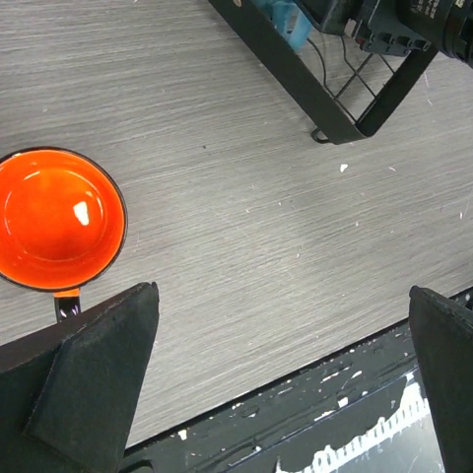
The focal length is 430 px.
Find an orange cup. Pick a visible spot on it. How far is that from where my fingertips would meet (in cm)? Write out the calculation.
Where the fingertips would meet: at (282, 290), depth ≈ 14.9 cm
Orange cup: at (47, 219), depth ≈ 32.9 cm
Forward = object depth - fingertip depth = 32.9 - 14.9 = 18.0 cm
Right of the fingertips ≈ -18.5 cm
Down from the fingertips ≈ -3.3 cm
Total distance = sqrt(forward^2 + right^2 + down^2) = sqrt(18.0^2 + (-18.5)^2 + (-3.3)^2) = 26.0 cm
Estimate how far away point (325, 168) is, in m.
0.442
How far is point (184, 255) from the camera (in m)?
0.384
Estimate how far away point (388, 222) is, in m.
0.485
